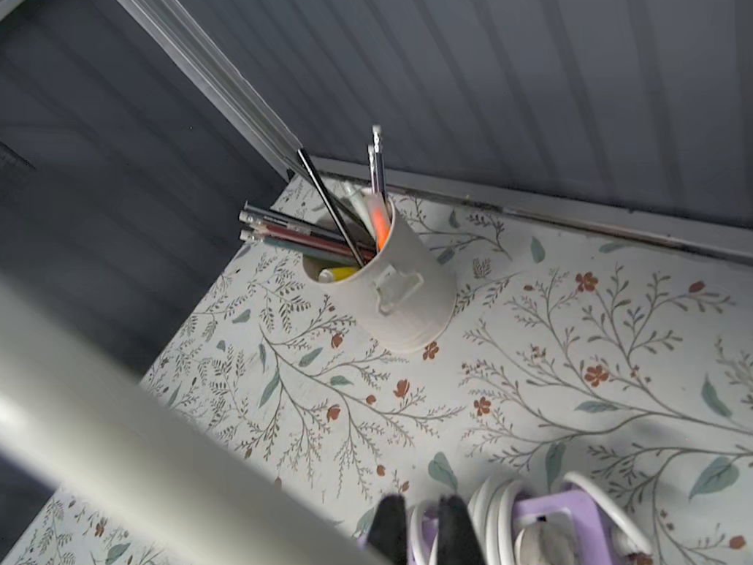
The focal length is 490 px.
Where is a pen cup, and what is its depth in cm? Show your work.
Pixel: (399, 294)
Edge pixels: (350, 313), (427, 248)
Span in the image = sqrt((427 - 350)^2 + (313 - 248)^2) = 101 px
Actual span: about 7.9 cm
Distance from the camera = focal length * actual span / span in the image = 490 * 7.9 / 101 = 38.3 cm
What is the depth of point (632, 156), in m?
0.385
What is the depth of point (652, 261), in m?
0.379
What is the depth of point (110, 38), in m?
0.623
